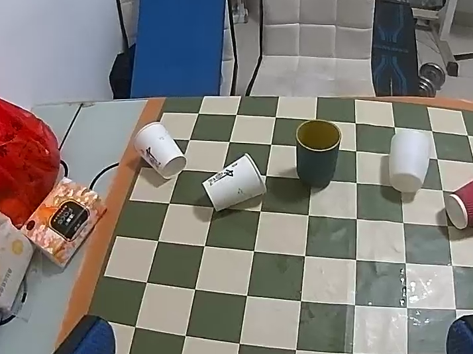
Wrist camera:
[request] Which edge of the image, right or left, should be trimmed inward to remove the white cup at (156,145) while keeping the green cup at (317,136)?
A. left
B. right
[reply] A. left
[request] If this photo were flipped vertically, top to bottom, would the white cup at (156,145) be on the right or left side of the green cup at (317,136)?
A. right
B. left
[reply] B. left
